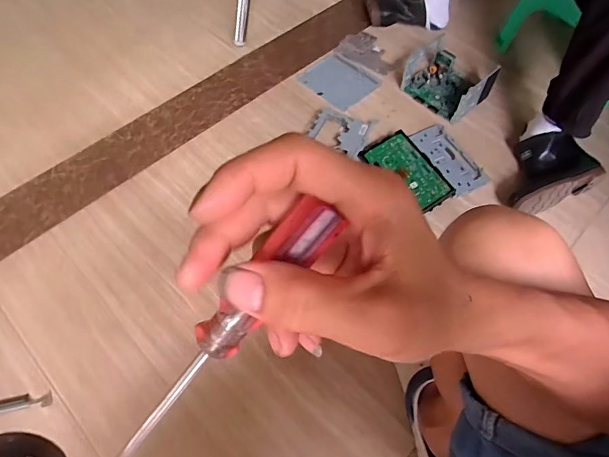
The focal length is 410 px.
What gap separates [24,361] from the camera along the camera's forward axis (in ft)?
2.41

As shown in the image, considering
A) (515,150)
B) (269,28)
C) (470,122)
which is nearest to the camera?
(515,150)

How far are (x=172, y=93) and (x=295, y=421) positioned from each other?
0.83m

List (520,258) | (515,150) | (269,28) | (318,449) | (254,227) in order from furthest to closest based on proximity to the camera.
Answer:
(269,28) → (515,150) → (318,449) → (520,258) → (254,227)

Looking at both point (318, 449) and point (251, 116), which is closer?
point (318, 449)

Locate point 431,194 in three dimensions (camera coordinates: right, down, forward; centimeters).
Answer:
(27.8, -7.4, 88.7)

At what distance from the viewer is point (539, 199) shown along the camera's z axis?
2.768ft

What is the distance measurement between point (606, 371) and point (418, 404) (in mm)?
442

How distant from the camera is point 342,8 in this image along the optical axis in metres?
1.25

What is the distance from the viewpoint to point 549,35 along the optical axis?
1048 millimetres

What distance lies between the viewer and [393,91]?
3.537ft

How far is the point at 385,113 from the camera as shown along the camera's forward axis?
41.22 inches

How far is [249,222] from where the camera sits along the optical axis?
17.7cm

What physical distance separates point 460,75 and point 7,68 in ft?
3.98

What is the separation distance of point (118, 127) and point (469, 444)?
1.00 meters

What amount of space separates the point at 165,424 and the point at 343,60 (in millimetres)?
971

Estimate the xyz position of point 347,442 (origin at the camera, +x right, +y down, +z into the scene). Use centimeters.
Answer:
(7.1, 35.0, 66.7)

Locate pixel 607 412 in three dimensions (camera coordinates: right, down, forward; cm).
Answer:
(18.8, 11.3, 24.7)

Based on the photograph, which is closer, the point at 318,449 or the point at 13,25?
the point at 318,449

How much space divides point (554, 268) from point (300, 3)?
119.3 centimetres

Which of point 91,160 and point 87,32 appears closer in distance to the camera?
point 91,160

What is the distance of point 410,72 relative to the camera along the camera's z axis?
1.04 meters

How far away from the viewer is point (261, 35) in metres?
1.19
